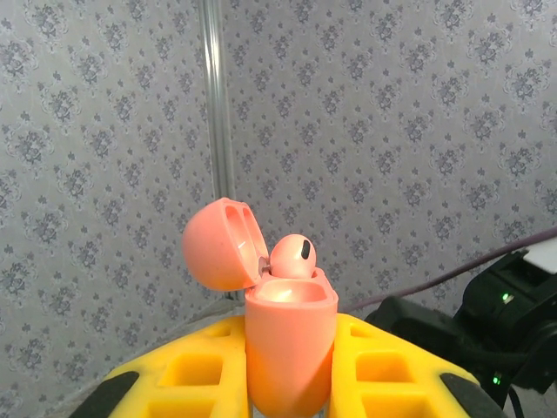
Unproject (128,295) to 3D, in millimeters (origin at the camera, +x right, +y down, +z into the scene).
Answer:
(-304, 177, 696)

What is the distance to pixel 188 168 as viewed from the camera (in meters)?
0.83

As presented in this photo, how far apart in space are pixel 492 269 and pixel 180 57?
751mm

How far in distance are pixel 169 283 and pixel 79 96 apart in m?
0.43

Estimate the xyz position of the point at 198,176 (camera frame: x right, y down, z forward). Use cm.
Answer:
(-19.7, -8.3, 86.3)

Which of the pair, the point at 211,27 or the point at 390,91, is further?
the point at 211,27

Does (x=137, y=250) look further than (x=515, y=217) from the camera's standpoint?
Yes

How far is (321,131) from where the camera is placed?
2.554 feet

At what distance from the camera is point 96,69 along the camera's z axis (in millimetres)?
607

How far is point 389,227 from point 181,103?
1.798 feet

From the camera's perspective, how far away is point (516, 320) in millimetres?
230

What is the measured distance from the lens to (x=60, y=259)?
573 mm

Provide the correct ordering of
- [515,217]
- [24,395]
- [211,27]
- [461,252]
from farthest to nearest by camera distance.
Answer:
[211,27]
[461,252]
[515,217]
[24,395]

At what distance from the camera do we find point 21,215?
519mm

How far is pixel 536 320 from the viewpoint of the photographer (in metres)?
0.23

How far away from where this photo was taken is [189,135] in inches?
32.31

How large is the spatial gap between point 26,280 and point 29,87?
11.78 inches

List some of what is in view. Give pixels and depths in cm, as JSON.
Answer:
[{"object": "orange-red charging case", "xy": [289, 343], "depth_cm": 7.1}]
